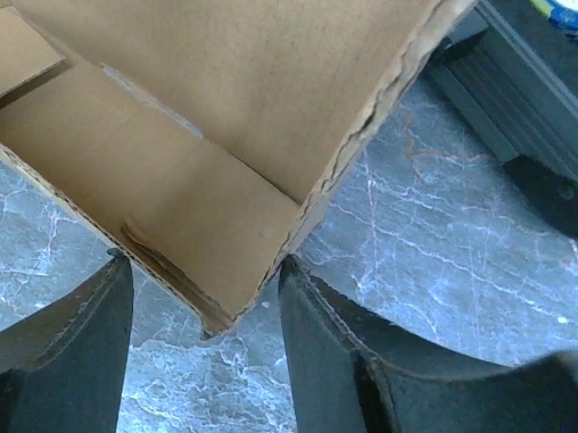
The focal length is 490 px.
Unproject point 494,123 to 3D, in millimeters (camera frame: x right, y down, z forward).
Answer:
(76, -35, 199)

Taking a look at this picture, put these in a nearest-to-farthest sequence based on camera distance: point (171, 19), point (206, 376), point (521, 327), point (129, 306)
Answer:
point (129, 306), point (171, 19), point (206, 376), point (521, 327)

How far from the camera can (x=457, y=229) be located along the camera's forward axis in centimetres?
21.5

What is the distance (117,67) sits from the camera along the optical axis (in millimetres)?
208

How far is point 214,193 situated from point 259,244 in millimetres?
29

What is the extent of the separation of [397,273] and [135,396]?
113 mm

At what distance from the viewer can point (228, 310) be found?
7.53 inches

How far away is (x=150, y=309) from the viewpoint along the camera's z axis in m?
0.190

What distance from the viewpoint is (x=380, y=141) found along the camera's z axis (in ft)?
0.730

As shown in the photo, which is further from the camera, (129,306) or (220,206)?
(220,206)

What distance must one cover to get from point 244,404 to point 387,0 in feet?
0.472

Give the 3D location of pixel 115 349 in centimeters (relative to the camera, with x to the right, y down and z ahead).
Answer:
(-4.1, 3.2, 11.2)

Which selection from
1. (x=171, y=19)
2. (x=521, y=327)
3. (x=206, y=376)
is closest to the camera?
(x=171, y=19)

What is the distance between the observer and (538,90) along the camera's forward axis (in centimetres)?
17.5

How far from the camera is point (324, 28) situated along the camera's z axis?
5.07 inches

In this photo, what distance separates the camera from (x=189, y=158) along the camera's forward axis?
207mm

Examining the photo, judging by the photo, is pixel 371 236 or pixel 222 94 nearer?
pixel 222 94

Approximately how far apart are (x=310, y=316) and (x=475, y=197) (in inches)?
5.54

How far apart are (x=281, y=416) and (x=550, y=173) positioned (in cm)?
13.0

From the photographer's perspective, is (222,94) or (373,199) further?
(373,199)

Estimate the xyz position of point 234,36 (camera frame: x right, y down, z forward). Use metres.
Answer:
(-0.017, -0.056, 0.151)

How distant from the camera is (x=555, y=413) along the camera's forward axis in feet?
0.127

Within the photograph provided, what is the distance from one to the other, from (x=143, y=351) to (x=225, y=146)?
0.091 metres
